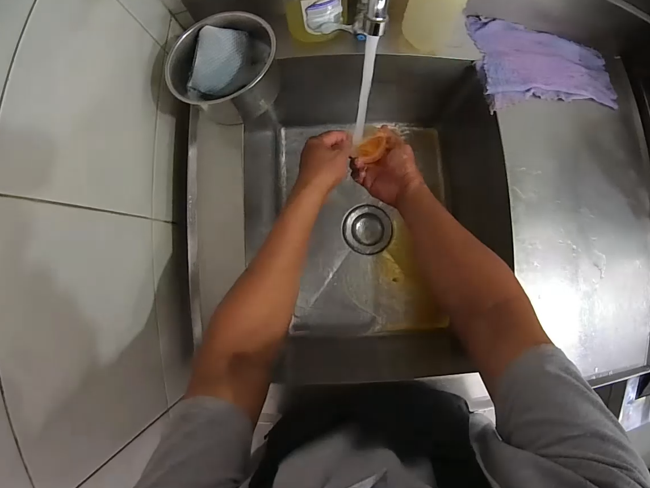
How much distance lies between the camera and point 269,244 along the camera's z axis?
40.6 cm

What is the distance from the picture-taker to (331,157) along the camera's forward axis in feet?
1.50

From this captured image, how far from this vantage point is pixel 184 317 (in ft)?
1.75

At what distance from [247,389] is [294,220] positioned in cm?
20.4

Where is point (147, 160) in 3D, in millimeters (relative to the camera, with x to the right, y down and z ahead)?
(-265, -132, 467)

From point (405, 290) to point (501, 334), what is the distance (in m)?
0.51

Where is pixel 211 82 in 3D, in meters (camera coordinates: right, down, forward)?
(-0.163, -0.242, 0.457)

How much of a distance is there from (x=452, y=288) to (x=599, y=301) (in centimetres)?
38.4

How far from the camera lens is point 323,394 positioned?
46.9cm

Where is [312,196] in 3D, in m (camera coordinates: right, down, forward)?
(-0.015, -0.060, 0.436)

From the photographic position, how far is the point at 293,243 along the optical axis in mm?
413

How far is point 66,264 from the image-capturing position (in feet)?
1.04

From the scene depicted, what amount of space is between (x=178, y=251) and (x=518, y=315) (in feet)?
1.66

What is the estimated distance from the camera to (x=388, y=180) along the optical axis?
0.49 metres

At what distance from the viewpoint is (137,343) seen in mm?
416

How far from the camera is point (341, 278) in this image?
797 millimetres
